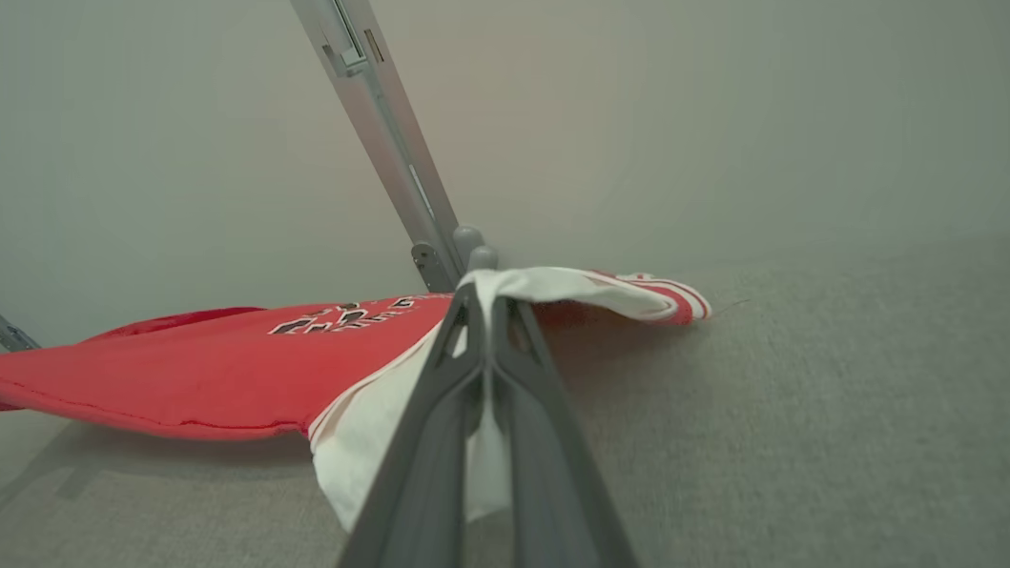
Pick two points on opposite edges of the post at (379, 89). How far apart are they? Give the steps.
Actual size ≈ 7.5 cm
Endpoints: (343, 107), (401, 79)
Apparent size = √((401 − 343)² + (107 − 79)²) = 64 px
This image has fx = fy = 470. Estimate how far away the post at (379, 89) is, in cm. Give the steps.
Depth = focal length × actual size ÷ apparent size = 470 × 7.5 ÷ 64 = 55.1 cm
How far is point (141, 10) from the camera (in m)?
0.510
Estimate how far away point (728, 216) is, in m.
0.529
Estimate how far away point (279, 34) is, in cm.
50.2
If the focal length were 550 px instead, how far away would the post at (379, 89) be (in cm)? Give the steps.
Depth = focal length × actual size ÷ apparent size = 550 × 7.5 ÷ 64 = 64.5 cm
